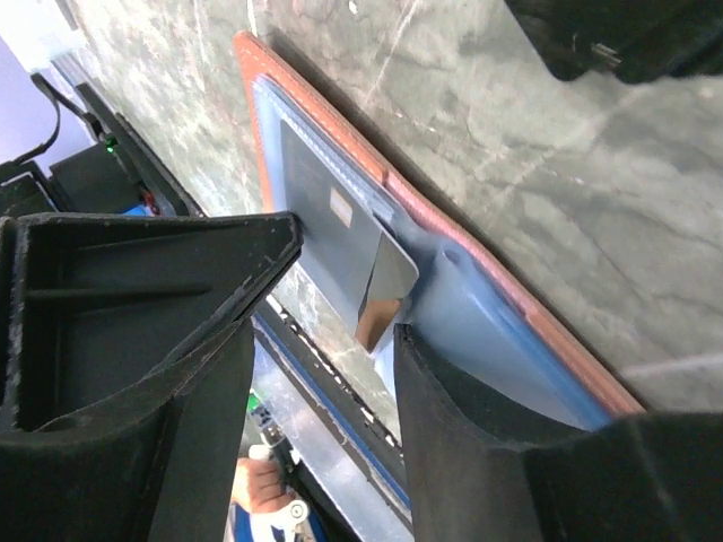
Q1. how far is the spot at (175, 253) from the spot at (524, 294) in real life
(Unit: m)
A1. ~0.104 m

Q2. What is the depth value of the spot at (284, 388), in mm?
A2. ~455 mm

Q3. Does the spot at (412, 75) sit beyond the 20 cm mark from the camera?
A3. no

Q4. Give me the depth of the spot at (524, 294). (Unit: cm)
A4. ~10.1 cm

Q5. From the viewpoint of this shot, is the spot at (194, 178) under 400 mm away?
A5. yes

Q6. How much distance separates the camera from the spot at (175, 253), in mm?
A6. ~150 mm

